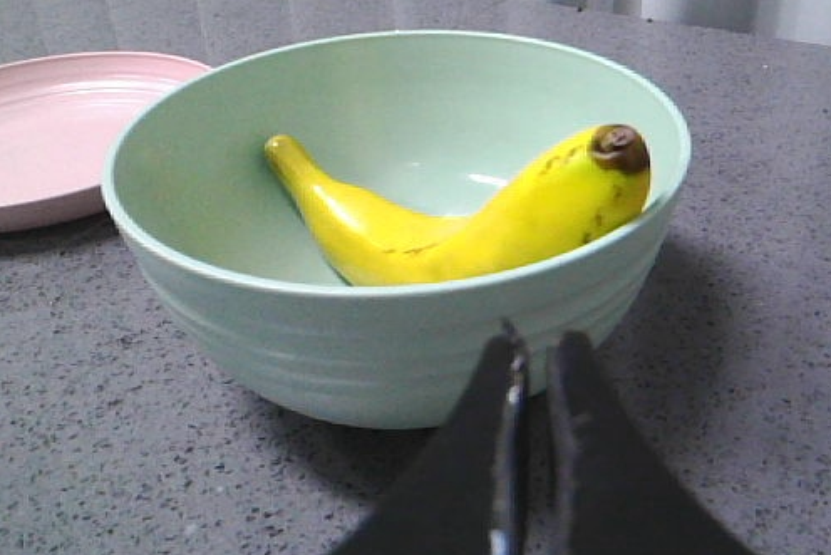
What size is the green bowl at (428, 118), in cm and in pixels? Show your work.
True size: about 15.4 cm
Edges: (119, 228), (665, 228)
Size in the image = 665 - 119 = 546 px
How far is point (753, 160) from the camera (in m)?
0.47
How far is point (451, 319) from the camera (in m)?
0.21
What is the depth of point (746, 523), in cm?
25.6
